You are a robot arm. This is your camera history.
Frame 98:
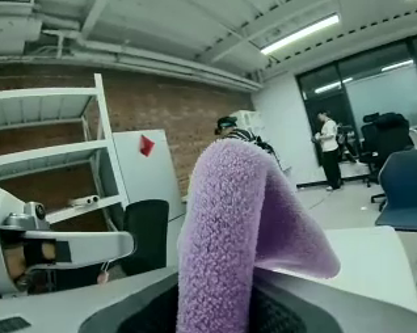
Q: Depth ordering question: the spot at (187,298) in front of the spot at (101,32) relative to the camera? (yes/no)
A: yes
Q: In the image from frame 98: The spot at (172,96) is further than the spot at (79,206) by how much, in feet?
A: 5.6 feet
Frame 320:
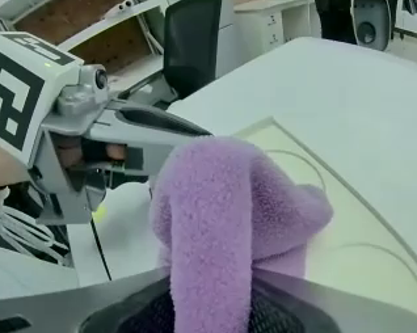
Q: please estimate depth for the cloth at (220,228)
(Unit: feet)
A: 0.2 feet
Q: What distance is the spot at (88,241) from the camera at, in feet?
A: 0.8 feet
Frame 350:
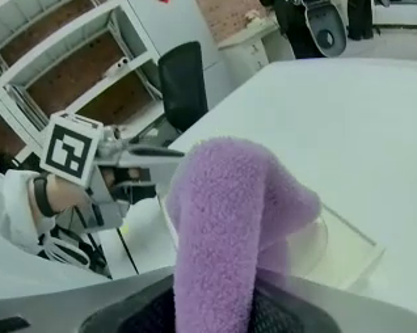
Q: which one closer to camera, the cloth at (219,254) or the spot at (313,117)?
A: the cloth at (219,254)
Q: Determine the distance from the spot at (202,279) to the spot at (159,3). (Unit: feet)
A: 5.8 feet
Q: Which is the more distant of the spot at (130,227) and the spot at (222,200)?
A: the spot at (130,227)
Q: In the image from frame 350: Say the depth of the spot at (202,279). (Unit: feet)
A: 0.2 feet
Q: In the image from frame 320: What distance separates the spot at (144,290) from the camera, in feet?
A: 0.2 feet
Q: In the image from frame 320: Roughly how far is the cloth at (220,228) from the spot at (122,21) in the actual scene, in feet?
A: 6.6 feet
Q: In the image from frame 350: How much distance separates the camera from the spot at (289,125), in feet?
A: 1.3 feet
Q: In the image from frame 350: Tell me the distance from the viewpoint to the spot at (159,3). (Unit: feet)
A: 4.0 feet
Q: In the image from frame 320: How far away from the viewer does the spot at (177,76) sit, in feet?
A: 3.3 feet
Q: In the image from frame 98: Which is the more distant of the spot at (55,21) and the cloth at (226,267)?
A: the spot at (55,21)
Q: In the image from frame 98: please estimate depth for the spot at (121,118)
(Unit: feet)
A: 7.3 feet
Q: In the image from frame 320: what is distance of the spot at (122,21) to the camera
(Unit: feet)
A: 4.7 feet
